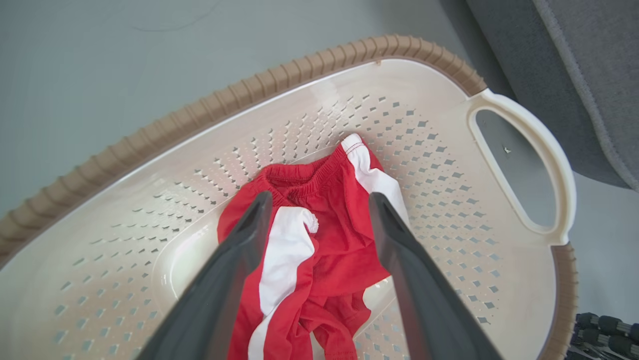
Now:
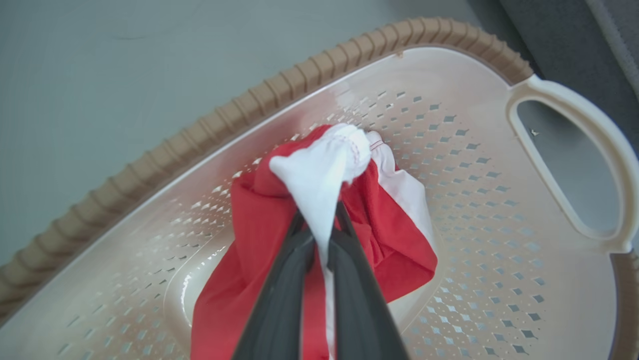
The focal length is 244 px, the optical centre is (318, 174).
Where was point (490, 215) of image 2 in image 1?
[456, 213]
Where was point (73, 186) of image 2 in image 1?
[78, 159]
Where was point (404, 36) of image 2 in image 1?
[381, 48]
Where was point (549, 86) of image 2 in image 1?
[499, 99]
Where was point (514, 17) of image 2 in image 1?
[492, 44]
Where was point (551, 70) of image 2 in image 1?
[521, 94]
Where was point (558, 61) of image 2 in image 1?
[528, 86]
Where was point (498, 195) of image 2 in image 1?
[461, 194]
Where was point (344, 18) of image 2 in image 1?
[341, 32]
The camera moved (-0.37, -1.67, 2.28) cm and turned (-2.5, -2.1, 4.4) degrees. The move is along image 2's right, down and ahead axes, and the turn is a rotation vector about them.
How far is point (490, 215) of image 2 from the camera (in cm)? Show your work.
Match in image 1: (456, 213)
Lens distortion: small
Without the rotation = (456, 213) rotated by (2.5, 2.1, -4.4) degrees = (470, 192)
Parallax in y = 192 - 215 = -23 px
Pixels from centre = 192 - 174 = 18 px
Depth = (focal length · move down - pixels from centre · move ahead) / parallax = (244 · (-1.67) - 18 · 2.28) / (-23) = (-407.48 - 41.04) / (-23) = -448.52 / (-23) = 19.5 cm
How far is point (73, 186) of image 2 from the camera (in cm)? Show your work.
Match in image 1: (78, 159)
Lens distortion: too large to triangulate
Estimated depth ≈ 20.1 cm
